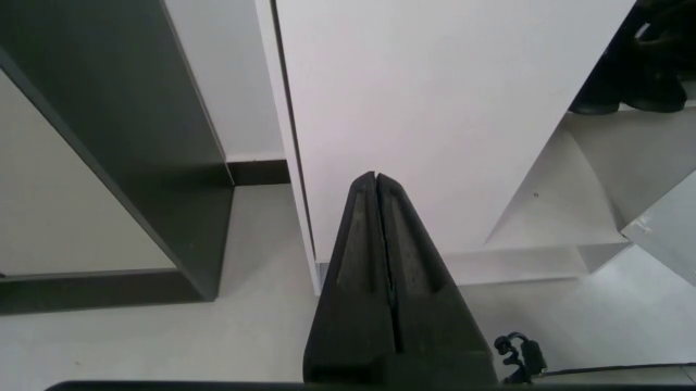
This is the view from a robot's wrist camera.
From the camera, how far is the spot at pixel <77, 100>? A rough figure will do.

About 0.23 meters

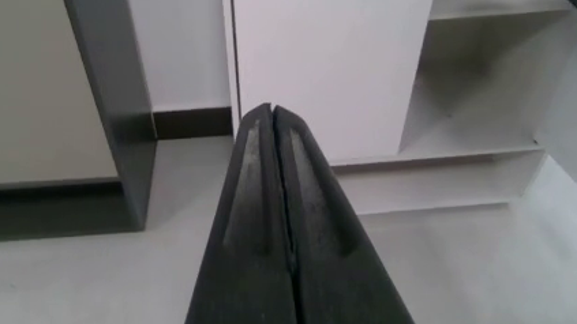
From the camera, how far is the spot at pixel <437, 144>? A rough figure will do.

About 0.57 meters

